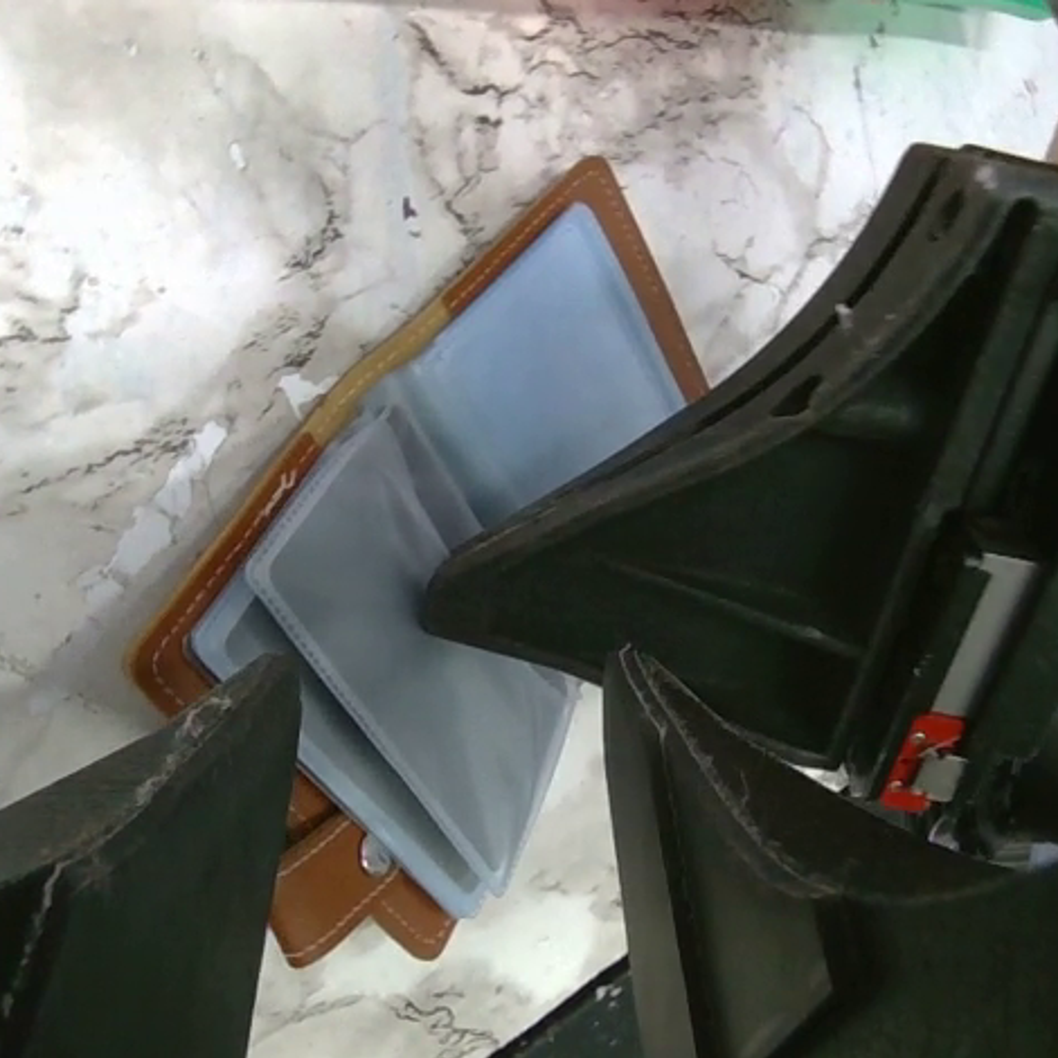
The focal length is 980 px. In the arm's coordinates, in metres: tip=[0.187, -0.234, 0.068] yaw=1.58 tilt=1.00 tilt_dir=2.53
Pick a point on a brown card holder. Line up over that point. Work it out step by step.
Brown card holder: pixel (329, 894)
Where the gripper would land: (312, 636)
Offset right in the picture ≈ 0.007 m
Offset up in the picture ≈ -0.055 m
Picture right, in the arm's axes = (cos(yaw), sin(yaw)) = (cos(1.58), sin(1.58)) = (-0.009, 1.000)
Picture up, in the arm's axes = (-sin(yaw), cos(yaw)) = (-1.000, -0.009)
Move = offset right · picture right + offset up · picture up = 0.007 · (-0.009, 1.000) + (-0.055) · (-1.000, -0.009) = (0.055, 0.007) m
New position = tip + move = (0.187, -0.234) + (0.055, 0.007) = (0.242, -0.227) m
Length of the move = √(0.055² + 0.007²) = 0.055 m
Already lined up (within 0.02 m)? 0.055 ≥ 0.02, so no
